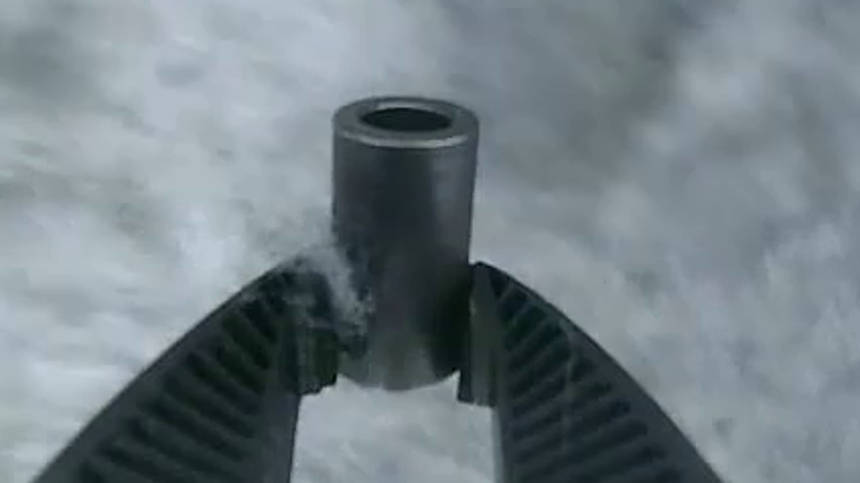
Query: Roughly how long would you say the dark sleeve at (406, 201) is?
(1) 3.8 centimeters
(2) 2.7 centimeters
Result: (1)
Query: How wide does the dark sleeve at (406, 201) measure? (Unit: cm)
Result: 1.7 centimeters.
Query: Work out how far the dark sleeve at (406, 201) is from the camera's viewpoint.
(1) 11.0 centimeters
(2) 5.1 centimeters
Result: (1)
